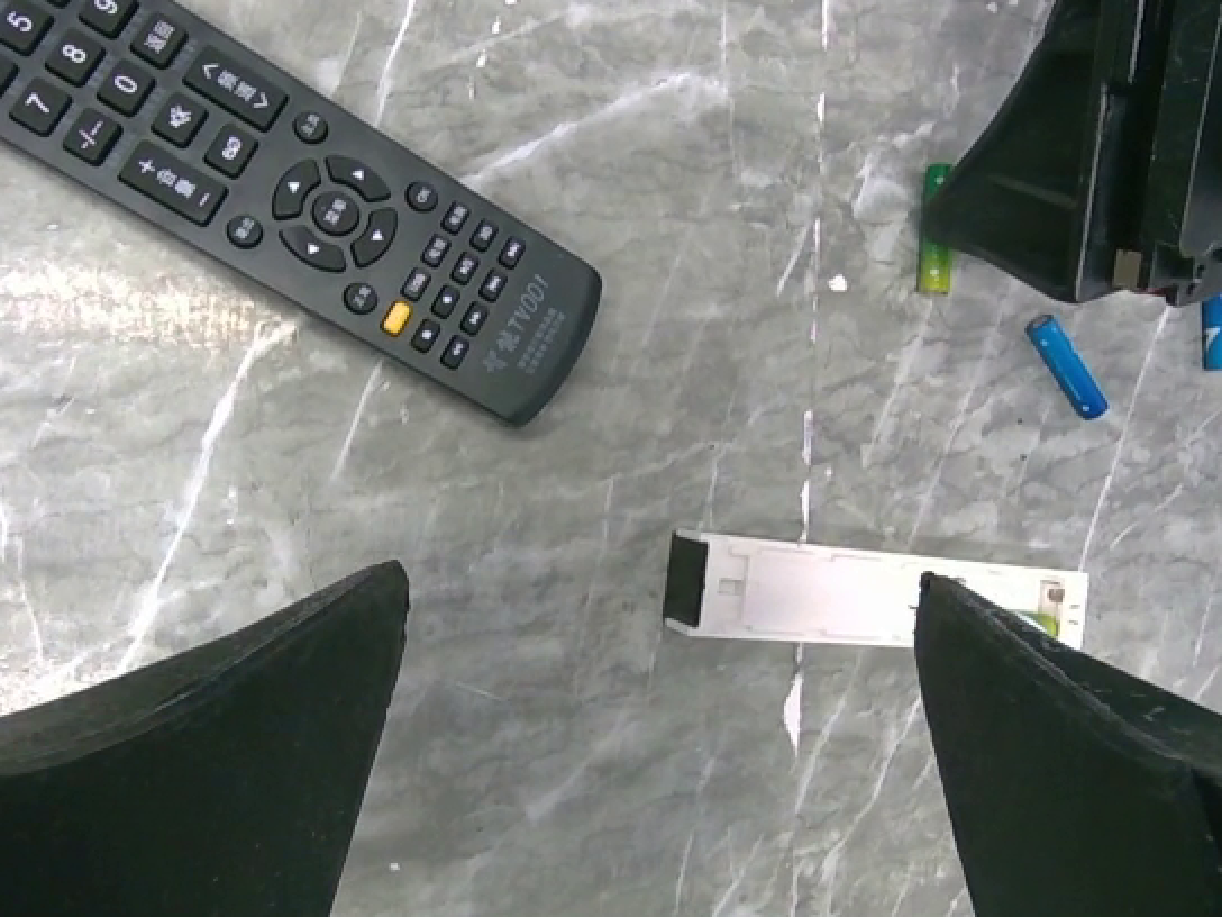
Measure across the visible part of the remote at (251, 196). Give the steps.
Physical span ≈ 4.5 cm
Edges: (217, 257), (312, 91)
Apparent span = √((312 - 217)² + (257 - 91)²) = 191 px
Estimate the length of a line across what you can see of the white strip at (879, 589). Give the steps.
Physical span ≈ 2.9 cm
Edges: (873, 647), (884, 553)
Apparent span = √((884 - 873)² + (647 - 553)²) = 95 px
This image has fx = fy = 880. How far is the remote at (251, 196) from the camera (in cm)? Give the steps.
Depth = focal length × physical span / apparent span = 880 × 4.5 / 191 = 20.7 cm
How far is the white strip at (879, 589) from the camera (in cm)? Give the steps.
Depth = focal length × physical span / apparent span = 880 × 2.9 / 95 = 26.9 cm
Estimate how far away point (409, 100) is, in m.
0.233
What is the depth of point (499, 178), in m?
0.243
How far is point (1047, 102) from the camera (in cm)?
22.8
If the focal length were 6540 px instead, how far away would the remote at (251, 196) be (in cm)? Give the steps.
Depth = focal length × physical span / apparent span = 6540 × 4.5 / 191 = 154.1 cm
